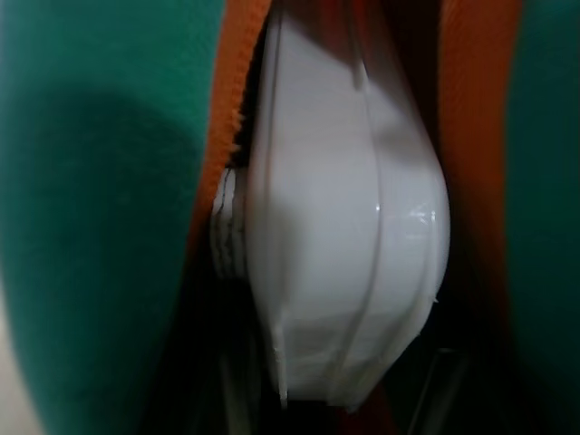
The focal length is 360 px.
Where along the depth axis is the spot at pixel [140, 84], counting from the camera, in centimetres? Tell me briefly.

The distance from the camera to the spot at pixel [140, 84] is 5.4 cm.

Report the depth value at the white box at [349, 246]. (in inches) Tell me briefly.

Seen from the camera, the white box at [349, 246] lies at a depth of 2.1 in.

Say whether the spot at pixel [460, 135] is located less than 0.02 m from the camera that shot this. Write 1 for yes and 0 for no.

0

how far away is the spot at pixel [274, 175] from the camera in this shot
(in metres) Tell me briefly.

The camera sees the spot at pixel [274, 175] at a depth of 0.055 m.

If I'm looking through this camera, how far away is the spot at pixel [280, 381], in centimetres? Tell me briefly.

The z-distance from the camera to the spot at pixel [280, 381] is 7.0 cm.

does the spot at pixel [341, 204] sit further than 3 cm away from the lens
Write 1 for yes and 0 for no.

1

